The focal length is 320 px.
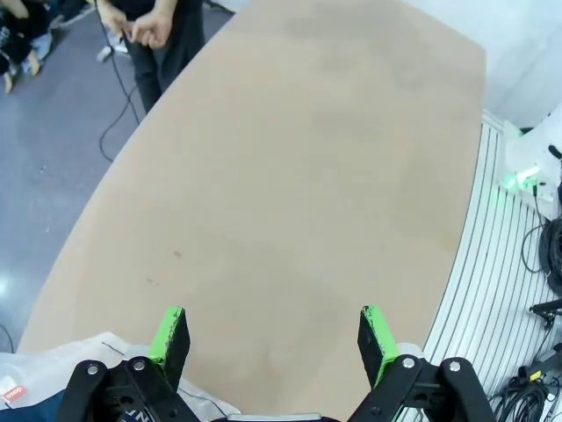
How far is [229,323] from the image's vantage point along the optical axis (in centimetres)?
44.5

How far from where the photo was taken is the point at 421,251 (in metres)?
0.500

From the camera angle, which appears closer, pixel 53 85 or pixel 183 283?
pixel 183 283

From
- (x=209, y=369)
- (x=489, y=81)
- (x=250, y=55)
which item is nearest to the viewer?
(x=209, y=369)

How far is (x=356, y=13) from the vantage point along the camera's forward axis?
2.215 ft

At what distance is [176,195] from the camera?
0.498m

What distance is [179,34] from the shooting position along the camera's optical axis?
764 millimetres

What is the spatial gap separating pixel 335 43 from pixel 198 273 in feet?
1.834

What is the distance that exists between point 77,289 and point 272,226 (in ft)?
1.100

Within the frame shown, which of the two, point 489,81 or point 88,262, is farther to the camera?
point 489,81

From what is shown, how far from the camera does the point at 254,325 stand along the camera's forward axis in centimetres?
44.7

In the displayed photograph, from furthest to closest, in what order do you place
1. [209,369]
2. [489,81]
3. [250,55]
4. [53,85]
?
1. [53,85]
2. [489,81]
3. [250,55]
4. [209,369]

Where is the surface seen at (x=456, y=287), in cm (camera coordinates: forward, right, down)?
(59.4, 38.8, 14.8)

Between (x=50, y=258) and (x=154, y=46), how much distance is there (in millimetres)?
1180

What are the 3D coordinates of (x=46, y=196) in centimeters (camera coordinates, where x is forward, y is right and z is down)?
(138.4, -120.3, -11.3)

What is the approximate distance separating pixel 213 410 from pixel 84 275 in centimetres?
28.9

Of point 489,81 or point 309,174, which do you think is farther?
point 489,81

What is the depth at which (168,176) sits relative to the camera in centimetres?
50.6

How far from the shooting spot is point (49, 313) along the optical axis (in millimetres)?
419

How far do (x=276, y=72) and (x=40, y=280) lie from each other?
1.467 m

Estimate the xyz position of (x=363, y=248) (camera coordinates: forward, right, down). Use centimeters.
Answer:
(49.3, 14.1, 4.9)

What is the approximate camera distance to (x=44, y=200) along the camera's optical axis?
4.513ft

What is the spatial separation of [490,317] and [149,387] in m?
0.738
